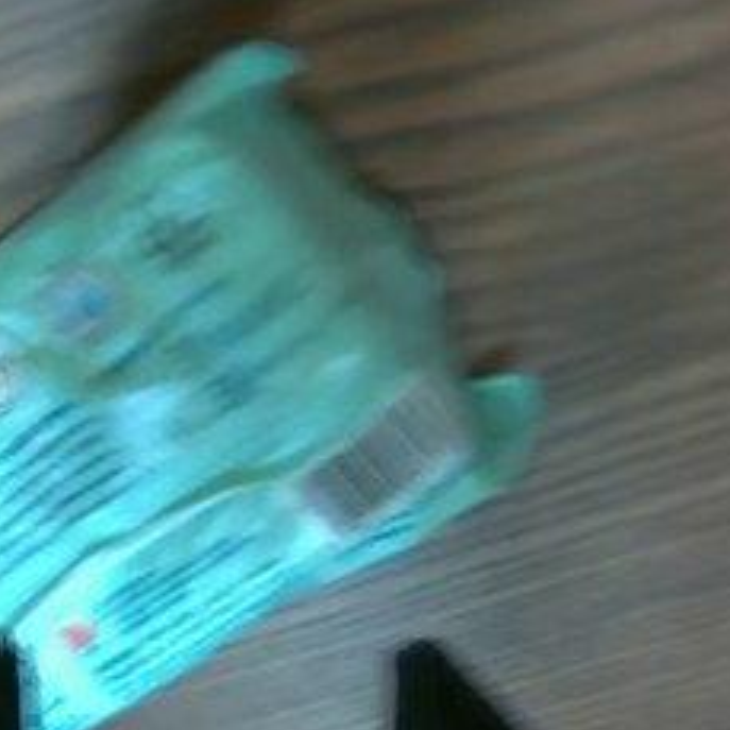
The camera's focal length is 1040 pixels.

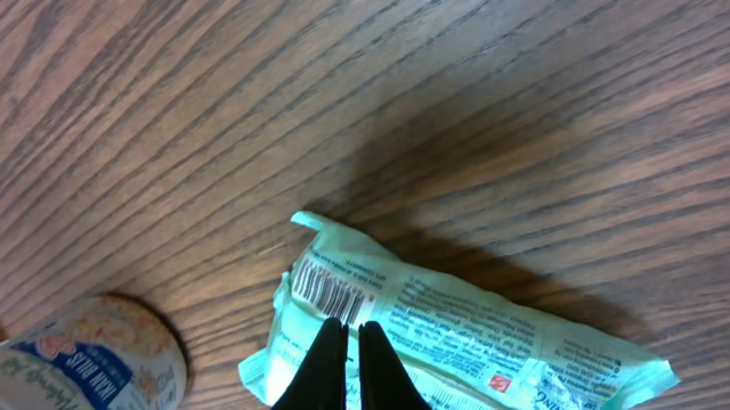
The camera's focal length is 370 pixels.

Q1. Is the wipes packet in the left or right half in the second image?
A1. Right

